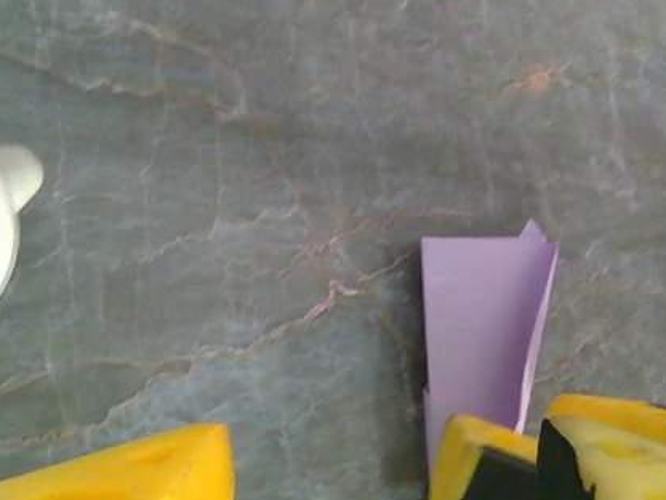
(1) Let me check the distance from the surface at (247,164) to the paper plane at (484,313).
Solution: 0.113 m.
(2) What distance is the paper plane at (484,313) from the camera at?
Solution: 0.251 m.
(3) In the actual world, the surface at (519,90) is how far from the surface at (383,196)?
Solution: 0.099 m.
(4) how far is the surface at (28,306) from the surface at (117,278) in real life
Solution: 0.023 m.
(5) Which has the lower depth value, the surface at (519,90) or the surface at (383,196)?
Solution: The surface at (383,196).
